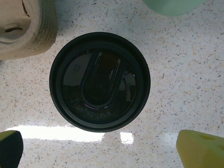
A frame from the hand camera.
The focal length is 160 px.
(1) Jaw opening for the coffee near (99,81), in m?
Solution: 0.086
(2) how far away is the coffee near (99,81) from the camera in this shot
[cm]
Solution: 12.6
